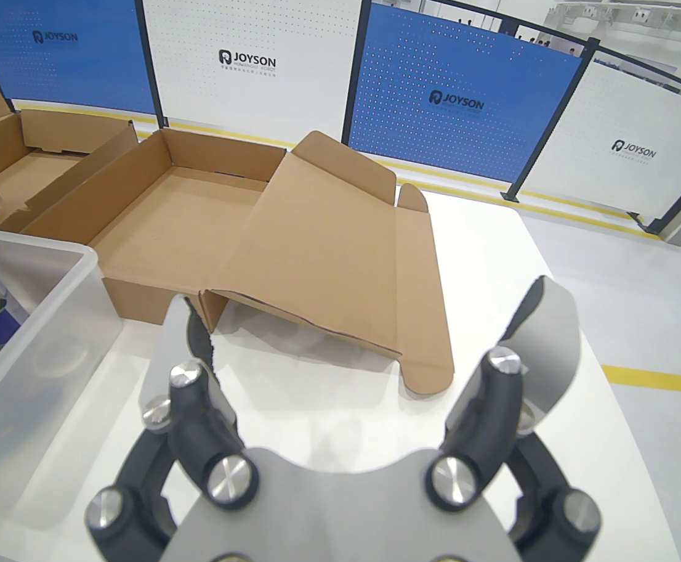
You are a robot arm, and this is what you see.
Hey, which is nearer the camera, the spot at (121,362) or the spot at (436,66)?
the spot at (121,362)

how about the spot at (636,469), is it farther than 60 centimetres from the camera
Write 1 for yes and 0 for no.
0

Is it the spot at (646,127) or the spot at (357,341) that's farther from the camera?
the spot at (646,127)

the depth at the spot at (239,65)? Round it. Say it as you would aloud.
two hundred seven centimetres

What is the depth value of the spot at (552,247)? Round it. Say it as you would aloud.
one hundred ninety-eight centimetres

What's the distance between the spot at (357,341) and the spot at (646,127)? Round it. Say it as you would aloud.
three hundred six centimetres

If I drew a straight line from the spot at (552,247) to the spot at (436,66), how long would it be? Round it. Say it as you would aloud.
one hundred forty-eight centimetres

For the log: distance between the spot at (239,65) and the spot at (121,362)? Round it. Say it as you would aloud.
two hundred forty-seven centimetres

